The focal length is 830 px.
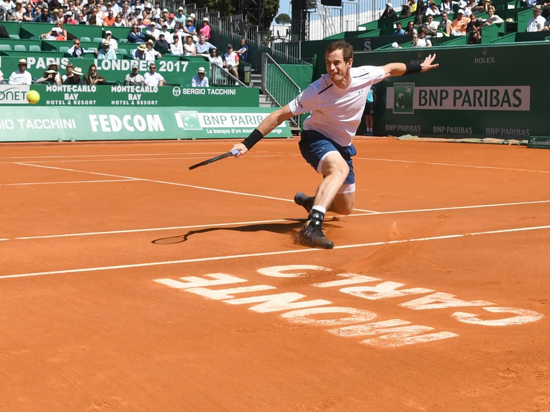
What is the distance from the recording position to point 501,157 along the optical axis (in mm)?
21397

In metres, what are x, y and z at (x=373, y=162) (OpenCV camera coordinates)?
(2.29, -1.01, 19.41)

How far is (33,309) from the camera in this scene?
559 cm

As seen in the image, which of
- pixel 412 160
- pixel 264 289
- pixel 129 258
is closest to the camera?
pixel 264 289

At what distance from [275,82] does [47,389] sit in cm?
3014

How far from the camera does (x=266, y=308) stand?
18.5ft

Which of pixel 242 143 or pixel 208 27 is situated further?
pixel 208 27

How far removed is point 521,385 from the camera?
13.1ft

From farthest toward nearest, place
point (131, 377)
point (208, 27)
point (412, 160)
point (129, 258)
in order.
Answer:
point (208, 27)
point (412, 160)
point (129, 258)
point (131, 377)

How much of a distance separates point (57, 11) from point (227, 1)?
3707cm

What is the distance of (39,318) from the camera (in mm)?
5331

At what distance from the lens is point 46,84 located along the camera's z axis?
26219mm

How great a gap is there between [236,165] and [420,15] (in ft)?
65.6

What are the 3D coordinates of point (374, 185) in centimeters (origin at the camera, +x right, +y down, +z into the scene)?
(171, -36, 1427)

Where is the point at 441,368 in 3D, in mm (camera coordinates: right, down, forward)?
(855, 837, 4270)

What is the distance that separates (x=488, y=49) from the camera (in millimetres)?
28313

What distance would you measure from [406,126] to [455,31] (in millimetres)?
4331

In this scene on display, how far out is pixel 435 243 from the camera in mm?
8384

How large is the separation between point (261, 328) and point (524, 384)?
1.71m

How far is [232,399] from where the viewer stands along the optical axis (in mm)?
3845

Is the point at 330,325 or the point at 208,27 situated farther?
the point at 208,27

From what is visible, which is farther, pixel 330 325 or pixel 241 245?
pixel 241 245

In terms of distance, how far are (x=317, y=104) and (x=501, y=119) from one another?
20.8 meters
